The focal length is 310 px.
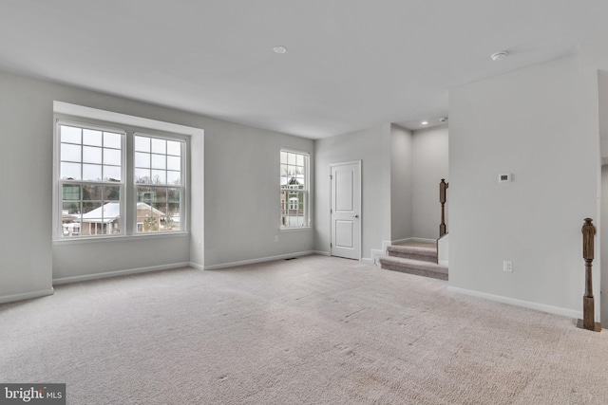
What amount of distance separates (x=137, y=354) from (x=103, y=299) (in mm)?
1791

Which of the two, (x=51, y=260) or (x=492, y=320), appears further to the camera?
(x=51, y=260)

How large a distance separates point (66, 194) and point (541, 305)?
20.9ft

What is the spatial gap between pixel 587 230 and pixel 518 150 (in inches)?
42.6

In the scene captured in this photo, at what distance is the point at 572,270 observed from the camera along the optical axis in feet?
10.5

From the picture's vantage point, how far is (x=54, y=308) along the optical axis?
3.47 meters

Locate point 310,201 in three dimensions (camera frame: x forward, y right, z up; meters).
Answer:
(7.32, 0.15, 0.02)

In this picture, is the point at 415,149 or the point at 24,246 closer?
the point at 24,246

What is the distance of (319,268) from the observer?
5.61m

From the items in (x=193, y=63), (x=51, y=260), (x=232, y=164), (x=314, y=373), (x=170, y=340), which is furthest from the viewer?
(x=232, y=164)

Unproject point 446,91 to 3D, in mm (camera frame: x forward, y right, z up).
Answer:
(4223, 1936, 1515)

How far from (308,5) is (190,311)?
318 centimetres

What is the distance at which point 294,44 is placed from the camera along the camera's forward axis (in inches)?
117

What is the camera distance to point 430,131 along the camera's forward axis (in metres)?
6.39

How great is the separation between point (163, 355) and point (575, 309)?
13.0 ft

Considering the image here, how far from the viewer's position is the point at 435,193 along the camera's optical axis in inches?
248

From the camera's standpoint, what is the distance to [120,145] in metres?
5.09

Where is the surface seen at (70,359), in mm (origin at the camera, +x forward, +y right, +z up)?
(2350, -1769, -1196)

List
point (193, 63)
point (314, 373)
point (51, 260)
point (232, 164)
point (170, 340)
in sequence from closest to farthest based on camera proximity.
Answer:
point (314, 373), point (170, 340), point (193, 63), point (51, 260), point (232, 164)

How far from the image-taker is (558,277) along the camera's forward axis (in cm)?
330

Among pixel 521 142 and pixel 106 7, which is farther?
pixel 521 142

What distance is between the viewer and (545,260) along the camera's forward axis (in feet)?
11.1

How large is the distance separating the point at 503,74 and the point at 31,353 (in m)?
5.38
